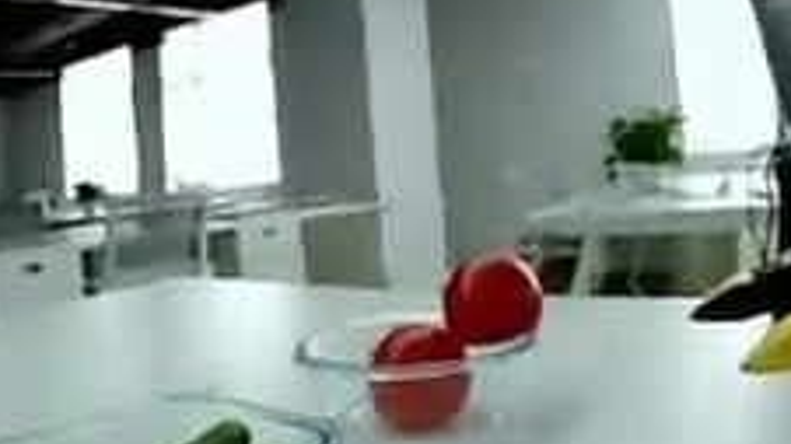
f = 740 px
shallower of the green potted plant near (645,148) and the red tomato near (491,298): the red tomato
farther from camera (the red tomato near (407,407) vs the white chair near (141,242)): the white chair
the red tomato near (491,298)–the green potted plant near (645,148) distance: 2.607 metres
